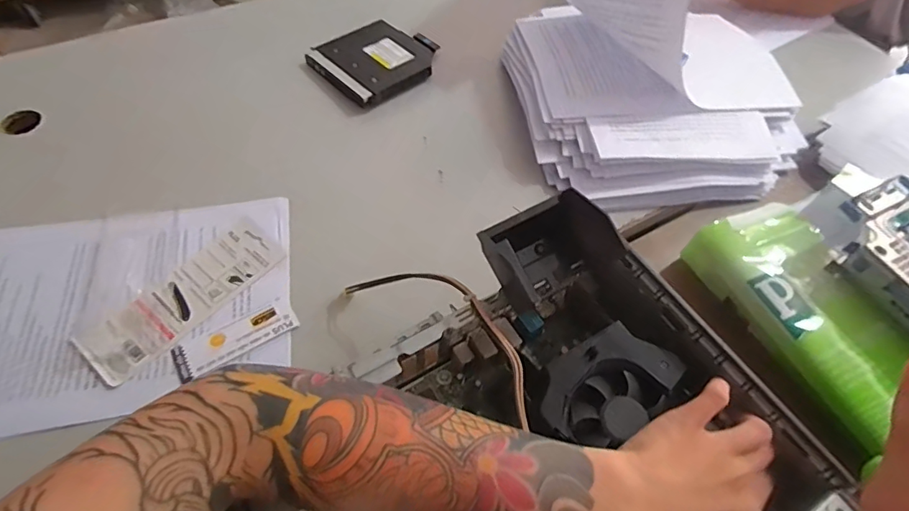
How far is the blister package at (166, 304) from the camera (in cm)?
46.6
